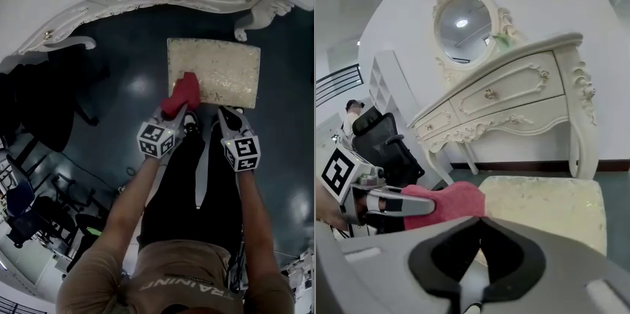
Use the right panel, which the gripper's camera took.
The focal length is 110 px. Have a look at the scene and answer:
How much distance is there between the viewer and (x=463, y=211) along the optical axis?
201mm

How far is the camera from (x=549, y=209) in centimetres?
18.8

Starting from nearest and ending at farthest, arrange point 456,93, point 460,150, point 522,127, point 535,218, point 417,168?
1. point 535,218
2. point 522,127
3. point 456,93
4. point 417,168
5. point 460,150

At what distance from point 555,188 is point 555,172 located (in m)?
0.717

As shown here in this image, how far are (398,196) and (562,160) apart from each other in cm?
97.0

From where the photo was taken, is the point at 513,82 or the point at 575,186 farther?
the point at 513,82

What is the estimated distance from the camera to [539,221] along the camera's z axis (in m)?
0.178

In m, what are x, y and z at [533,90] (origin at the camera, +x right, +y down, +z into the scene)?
(0.157, -0.179, 0.251)

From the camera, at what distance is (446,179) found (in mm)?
964

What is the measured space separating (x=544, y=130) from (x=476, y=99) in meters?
0.258

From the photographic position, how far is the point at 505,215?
228mm

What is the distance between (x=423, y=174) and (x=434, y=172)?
580mm

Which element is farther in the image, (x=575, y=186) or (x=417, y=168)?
(x=417, y=168)

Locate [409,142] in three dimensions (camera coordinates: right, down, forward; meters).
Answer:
(-0.839, -0.188, 1.371)

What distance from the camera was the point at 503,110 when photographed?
1.134 ft

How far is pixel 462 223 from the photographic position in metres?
0.091

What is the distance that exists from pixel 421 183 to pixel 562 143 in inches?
61.92

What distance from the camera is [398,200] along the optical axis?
14.4 cm

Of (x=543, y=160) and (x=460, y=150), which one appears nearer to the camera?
(x=543, y=160)

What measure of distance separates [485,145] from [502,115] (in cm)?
74.0

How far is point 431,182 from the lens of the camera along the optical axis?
58.18 inches

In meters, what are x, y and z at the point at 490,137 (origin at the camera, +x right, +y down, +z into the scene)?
(0.155, -0.178, 1.006)

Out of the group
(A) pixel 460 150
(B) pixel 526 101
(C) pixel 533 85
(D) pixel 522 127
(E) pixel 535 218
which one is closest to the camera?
(E) pixel 535 218
